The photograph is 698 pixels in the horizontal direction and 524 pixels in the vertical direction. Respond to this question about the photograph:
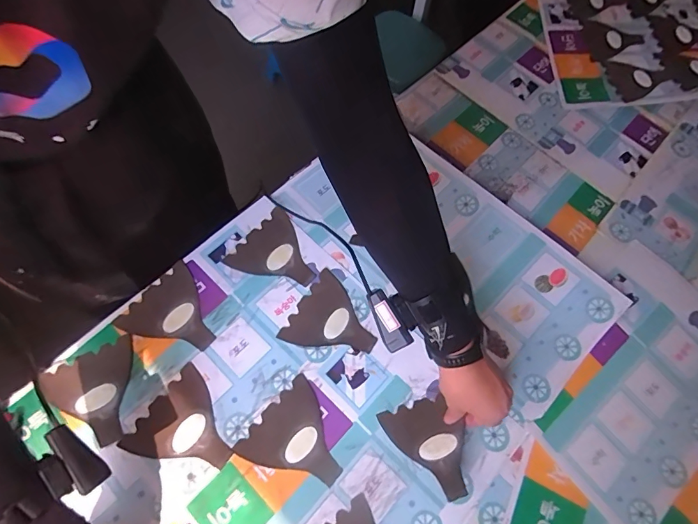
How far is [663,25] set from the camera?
986 mm

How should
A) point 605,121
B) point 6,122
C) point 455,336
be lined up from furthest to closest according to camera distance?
point 605,121 → point 455,336 → point 6,122

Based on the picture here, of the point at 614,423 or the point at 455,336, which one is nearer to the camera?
the point at 455,336

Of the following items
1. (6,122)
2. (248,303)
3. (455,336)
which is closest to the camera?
(6,122)

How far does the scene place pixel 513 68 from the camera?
2.936ft

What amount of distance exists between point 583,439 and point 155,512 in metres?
0.560

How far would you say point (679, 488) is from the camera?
563mm

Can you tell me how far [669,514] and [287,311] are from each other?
22.62 inches

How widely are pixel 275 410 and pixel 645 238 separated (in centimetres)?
69.0

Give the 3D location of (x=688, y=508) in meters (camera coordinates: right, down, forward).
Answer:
(0.445, 0.324, 0.551)

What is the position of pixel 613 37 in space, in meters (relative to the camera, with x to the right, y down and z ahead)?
(0.605, -0.514, 0.962)

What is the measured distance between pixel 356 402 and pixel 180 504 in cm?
24.7

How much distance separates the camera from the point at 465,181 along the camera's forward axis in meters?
0.724

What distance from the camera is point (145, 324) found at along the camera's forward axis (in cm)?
59.4

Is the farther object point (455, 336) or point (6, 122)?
point (455, 336)

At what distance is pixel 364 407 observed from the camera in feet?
1.883

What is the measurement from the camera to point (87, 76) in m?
0.290

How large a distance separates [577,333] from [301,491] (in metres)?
0.455

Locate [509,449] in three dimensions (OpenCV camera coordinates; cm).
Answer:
(21.5, 25.2, 56.5)

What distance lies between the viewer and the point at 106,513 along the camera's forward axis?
503mm

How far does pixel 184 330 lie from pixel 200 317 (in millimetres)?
27

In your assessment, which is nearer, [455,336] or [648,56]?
[455,336]

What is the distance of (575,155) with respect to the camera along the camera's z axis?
82.0 cm
